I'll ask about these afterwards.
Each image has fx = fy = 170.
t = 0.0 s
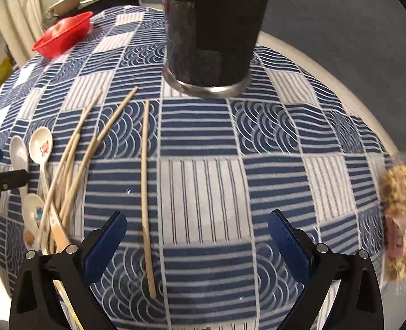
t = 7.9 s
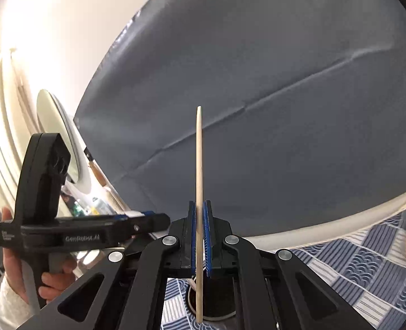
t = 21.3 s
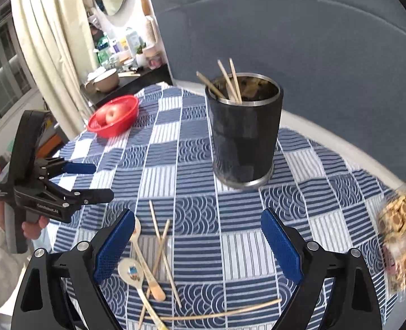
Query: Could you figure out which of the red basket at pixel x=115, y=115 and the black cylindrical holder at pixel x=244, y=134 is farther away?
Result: The red basket.
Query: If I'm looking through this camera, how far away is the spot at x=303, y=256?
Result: About 2.6 inches.
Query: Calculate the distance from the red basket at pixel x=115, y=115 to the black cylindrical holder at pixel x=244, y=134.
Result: About 14.2 inches.
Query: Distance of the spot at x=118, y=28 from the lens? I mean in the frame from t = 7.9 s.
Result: About 10.8 inches.
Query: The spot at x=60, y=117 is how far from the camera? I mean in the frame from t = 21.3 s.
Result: About 33.5 inches.
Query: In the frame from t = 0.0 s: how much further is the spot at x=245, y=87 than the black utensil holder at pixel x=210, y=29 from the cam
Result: About 3.1 inches.
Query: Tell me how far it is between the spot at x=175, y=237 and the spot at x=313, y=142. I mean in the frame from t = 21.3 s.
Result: About 13.5 inches.
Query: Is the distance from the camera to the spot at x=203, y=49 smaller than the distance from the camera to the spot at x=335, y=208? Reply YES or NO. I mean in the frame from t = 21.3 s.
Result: NO.
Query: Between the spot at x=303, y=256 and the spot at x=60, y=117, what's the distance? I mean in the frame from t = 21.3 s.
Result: About 52.5 inches.
